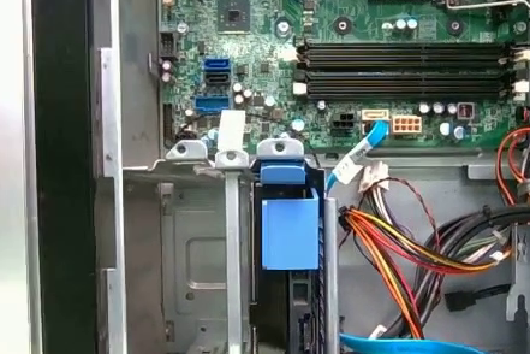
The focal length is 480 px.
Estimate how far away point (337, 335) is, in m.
0.190
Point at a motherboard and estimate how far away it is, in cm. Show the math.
Position in the image: (311, 25)
Opposite edges: (160, 35), (526, 35)
Apparent size = 526 - 160 = 366 px
Actual size ~ 24.2 cm
Distance from the camera = focal length * actual size / apparent size = 480 * 24.2 / 366 = 31.7 cm
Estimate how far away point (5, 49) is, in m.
0.328
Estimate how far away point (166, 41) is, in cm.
30.7
